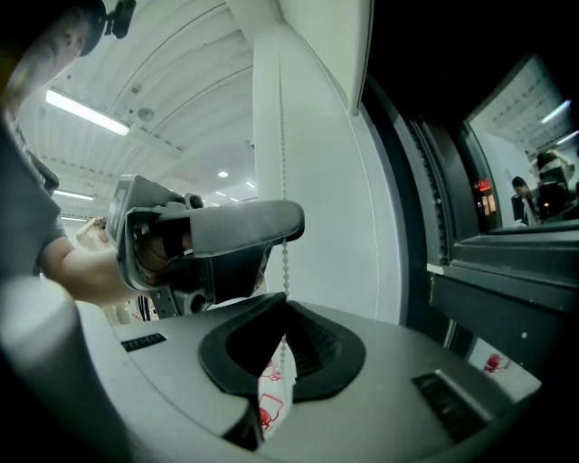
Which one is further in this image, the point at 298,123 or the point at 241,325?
the point at 298,123

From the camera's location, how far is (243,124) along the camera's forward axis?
1.534m

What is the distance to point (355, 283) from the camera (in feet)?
0.678

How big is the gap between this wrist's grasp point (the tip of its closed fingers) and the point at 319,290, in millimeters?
135

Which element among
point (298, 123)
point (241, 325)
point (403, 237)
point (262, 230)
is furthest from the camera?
point (298, 123)

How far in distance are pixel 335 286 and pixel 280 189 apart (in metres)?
0.198

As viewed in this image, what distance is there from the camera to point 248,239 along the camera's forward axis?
0.268 feet

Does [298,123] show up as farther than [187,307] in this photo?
Yes

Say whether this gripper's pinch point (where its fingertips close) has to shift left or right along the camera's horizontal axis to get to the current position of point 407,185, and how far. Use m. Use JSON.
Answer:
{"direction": "right", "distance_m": 0.201}

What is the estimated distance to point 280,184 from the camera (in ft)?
0.824

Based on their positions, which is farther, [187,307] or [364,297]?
[364,297]

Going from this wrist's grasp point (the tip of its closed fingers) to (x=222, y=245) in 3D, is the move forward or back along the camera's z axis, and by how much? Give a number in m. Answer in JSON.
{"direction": "back", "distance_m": 0.026}

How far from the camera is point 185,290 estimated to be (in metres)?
0.100

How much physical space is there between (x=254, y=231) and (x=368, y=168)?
252mm

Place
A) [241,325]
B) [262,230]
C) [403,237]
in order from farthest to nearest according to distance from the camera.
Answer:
[403,237] → [262,230] → [241,325]

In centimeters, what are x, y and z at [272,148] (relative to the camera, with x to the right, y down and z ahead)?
(-2.8, -17.1, 26.0)

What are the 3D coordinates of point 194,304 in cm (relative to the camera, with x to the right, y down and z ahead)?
(-8.4, 6.7, 10.1)

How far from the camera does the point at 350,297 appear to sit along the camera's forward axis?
20.4 cm

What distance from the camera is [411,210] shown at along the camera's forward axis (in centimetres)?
16.9

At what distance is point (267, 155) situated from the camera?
0.262 meters

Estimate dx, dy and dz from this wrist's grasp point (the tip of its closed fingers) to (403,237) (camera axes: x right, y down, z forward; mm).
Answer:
(190, -42, 69)

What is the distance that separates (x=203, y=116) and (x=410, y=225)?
2200 millimetres

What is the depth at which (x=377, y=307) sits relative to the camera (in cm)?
19.2

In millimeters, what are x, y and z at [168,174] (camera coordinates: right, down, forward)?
(-2266, -1069, 2039)

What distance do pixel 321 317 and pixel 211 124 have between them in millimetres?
2274

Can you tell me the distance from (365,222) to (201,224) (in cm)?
22.7

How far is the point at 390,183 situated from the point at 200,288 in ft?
0.994
